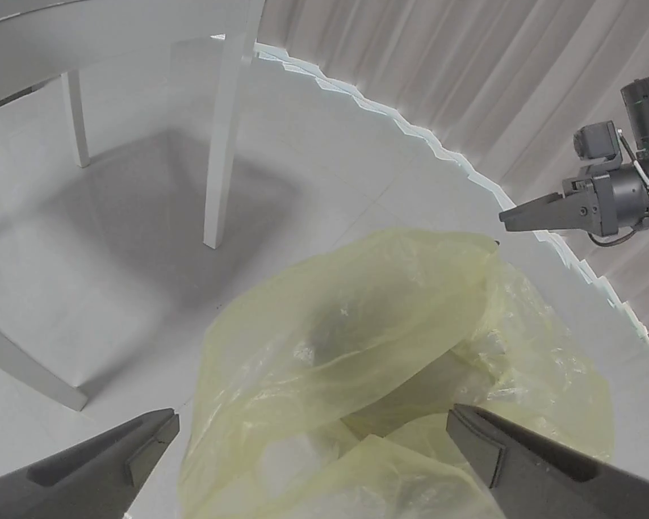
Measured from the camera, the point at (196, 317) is 16.4 in away.
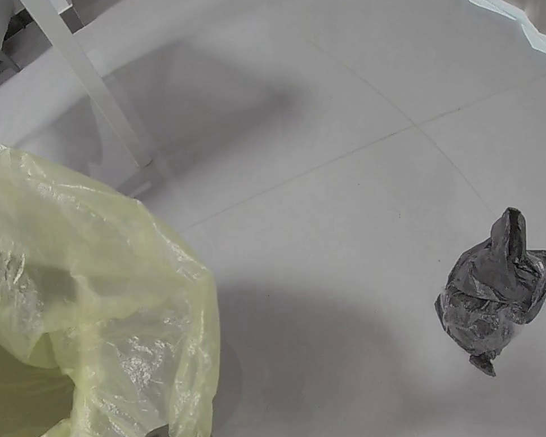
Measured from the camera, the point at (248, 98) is 20.5 in away.
